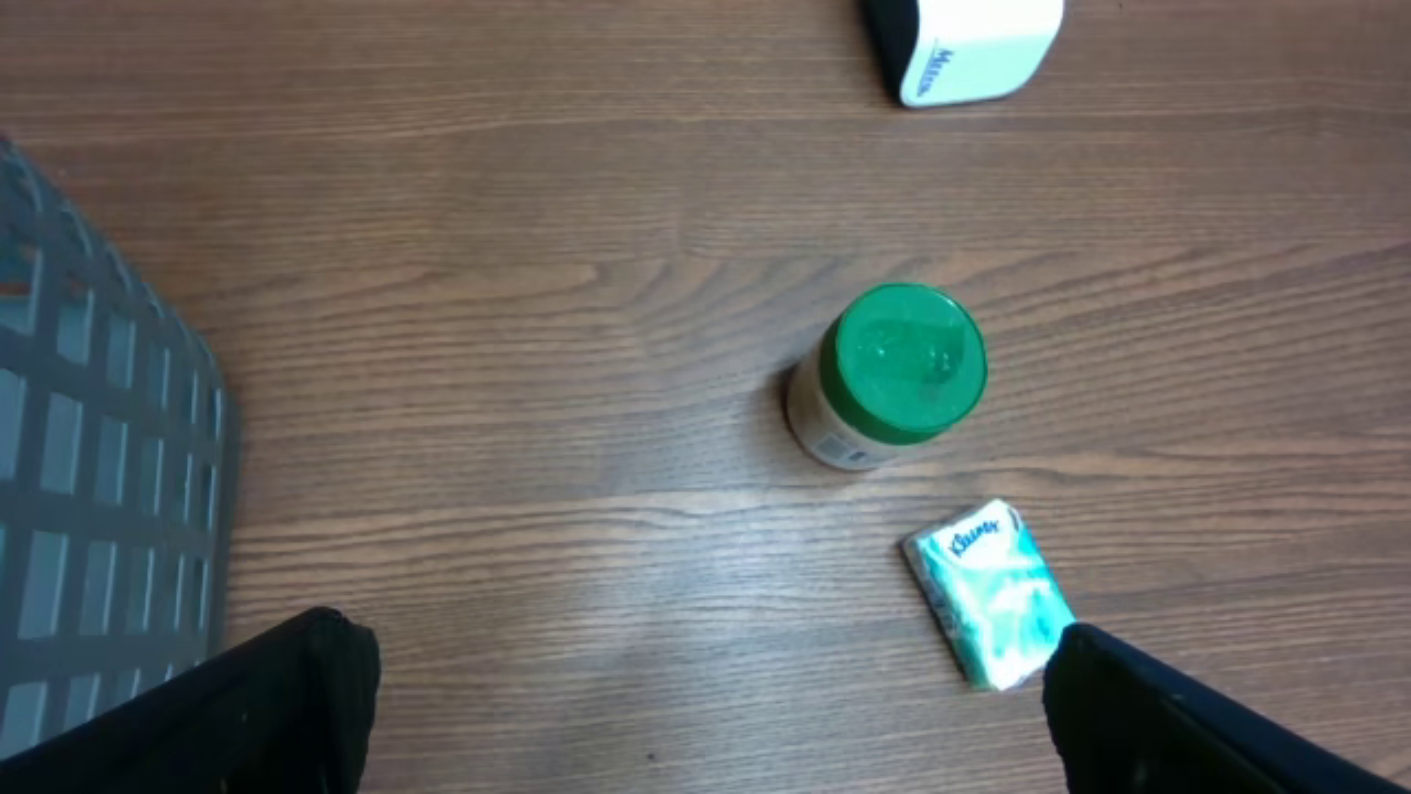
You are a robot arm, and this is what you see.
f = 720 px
Prompt: x, y, z in inches of the jar relative to the camera (x right, y down, z forward)?
Response: (2.9, -0.4, 11.3)

Prompt: Camera-frame coordinates of the teal tissue pack (x right, y down, z forward), in inches?
Response: (5.2, 3.8, 12.7)

